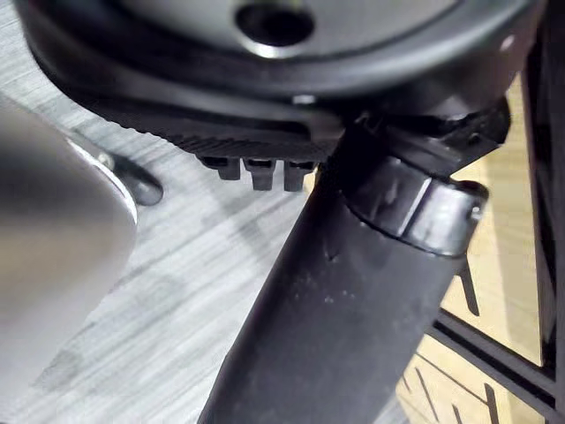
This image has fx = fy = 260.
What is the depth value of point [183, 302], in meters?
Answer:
0.677 m
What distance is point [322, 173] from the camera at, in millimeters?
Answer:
62 mm
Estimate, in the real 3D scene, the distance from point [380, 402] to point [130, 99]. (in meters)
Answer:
0.079 m
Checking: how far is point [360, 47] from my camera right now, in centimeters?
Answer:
3.8 cm
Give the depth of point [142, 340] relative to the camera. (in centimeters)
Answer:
67.0 cm
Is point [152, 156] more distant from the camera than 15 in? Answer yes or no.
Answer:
yes
